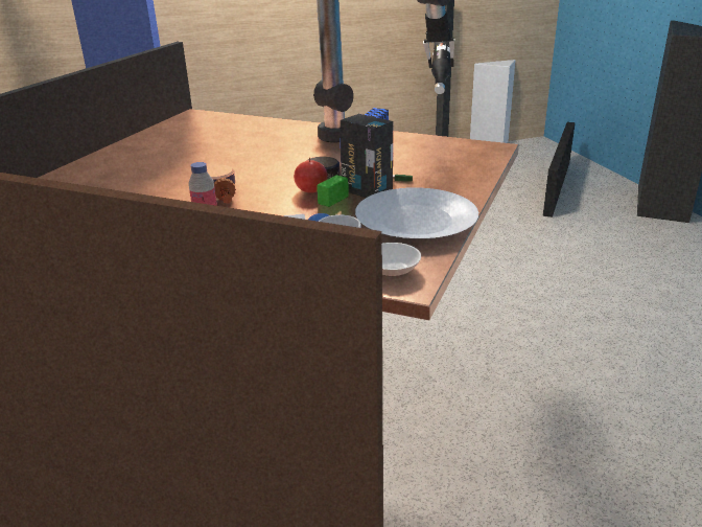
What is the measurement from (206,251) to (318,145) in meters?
1.005

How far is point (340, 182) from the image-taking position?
1429 mm

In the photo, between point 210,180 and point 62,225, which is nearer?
point 62,225

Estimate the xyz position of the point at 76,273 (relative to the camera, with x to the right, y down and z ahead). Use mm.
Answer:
(-373, 14, 932)

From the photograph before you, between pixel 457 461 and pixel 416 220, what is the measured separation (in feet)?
3.122

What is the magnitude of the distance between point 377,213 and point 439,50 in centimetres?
92.4

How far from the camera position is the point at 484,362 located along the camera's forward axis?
2.401 m

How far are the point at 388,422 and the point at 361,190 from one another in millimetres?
962

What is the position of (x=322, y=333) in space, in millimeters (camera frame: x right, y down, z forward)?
(-35, 85, 814)

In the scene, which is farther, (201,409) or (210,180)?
(210,180)

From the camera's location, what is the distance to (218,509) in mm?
1066

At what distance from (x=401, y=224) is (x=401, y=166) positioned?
1.111 feet

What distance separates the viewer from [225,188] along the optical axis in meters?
1.440

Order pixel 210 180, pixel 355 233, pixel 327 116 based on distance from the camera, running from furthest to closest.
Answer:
pixel 327 116 → pixel 210 180 → pixel 355 233

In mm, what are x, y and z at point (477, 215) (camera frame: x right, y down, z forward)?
(254, -95, 1314)

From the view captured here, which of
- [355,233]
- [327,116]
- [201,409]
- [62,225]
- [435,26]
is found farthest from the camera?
[435,26]

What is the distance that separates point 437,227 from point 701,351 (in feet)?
5.351

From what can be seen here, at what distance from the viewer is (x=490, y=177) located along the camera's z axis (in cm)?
155.6

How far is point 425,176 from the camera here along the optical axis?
1570 millimetres

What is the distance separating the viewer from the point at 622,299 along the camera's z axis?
2.745 metres

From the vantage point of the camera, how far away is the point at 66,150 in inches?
66.13

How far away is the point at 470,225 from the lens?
1277 millimetres
